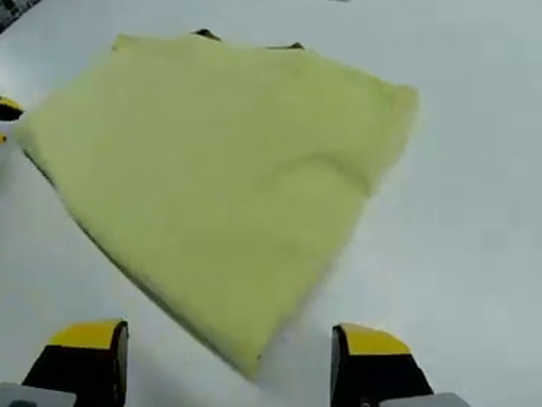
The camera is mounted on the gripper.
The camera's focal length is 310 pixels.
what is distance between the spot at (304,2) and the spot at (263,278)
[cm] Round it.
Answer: 31 cm
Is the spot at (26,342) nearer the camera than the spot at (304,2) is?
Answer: Yes
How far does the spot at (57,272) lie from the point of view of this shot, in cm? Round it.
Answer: 17 cm
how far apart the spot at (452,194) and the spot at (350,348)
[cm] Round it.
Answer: 12 cm
